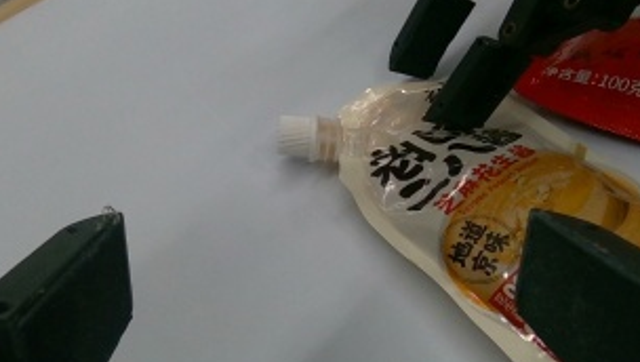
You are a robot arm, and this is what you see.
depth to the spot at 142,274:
18 centimetres
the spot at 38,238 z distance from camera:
20 centimetres
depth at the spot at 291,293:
17 centimetres
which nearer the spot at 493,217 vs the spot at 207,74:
the spot at 493,217
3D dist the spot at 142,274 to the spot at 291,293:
7 centimetres
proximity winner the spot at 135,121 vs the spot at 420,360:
the spot at 420,360
